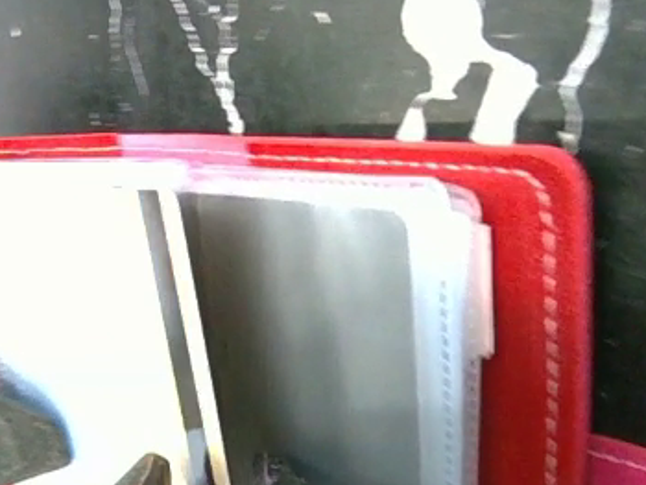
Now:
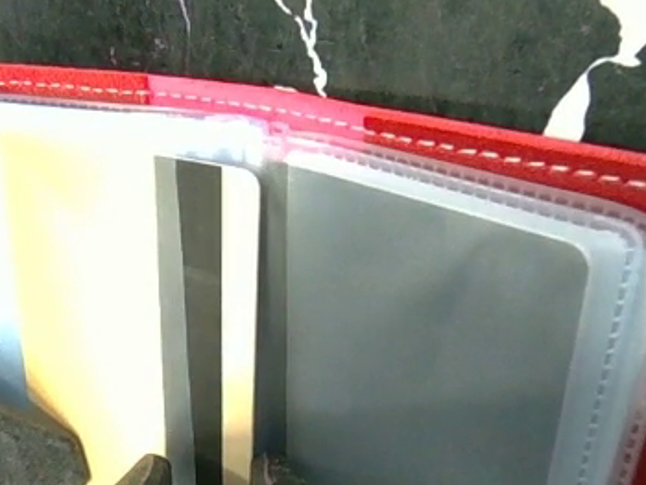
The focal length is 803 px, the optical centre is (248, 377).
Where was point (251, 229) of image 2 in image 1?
[185, 253]
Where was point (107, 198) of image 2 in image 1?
[83, 233]
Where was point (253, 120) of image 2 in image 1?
[182, 161]
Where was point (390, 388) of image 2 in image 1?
[296, 384]
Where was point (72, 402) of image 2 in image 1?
[68, 412]
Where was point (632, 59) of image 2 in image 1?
[449, 94]
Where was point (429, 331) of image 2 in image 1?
[317, 330]
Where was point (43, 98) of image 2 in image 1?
[38, 156]
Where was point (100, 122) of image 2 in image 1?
[75, 172]
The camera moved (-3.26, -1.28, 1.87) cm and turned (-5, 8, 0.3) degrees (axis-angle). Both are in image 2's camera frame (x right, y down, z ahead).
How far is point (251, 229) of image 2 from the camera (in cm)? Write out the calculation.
Same point in image 1: (185, 253)
Lens distortion: small
Corrected for the turn = (185, 253) rotated by (5, -8, -0.3) degrees = (67, 177)
Shift in x = 67 - 251 = -184 px
Pixels from centre = 67 - 248 = -181 px
Depth = (focal length * move right - pixels from centre * move ahead) / shift = (803 * (-3.26) - (-181) * 1.87) / (-184) = (-2617.78 - (-338.47)) / (-184) = -2279.31 / (-184) = 12.4 cm
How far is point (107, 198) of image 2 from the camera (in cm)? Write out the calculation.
Same point in image 1: (83, 233)
Lens distortion: small
Corrected for the turn = (83, 233) rotated by (5, -8, -0.3) degrees = (-44, 153)
Shift in x = -44 - 107 = -151 px
Pixels from centre = -44 - 248 = -292 px
Depth = (focal length * move right - pixels from centre * move ahead) / shift = (803 * (-3.26) - (-292) * 1.87) / (-151) = (-2617.78 - (-546.04)) / (-151) = -2071.74 / (-151) = 13.7 cm
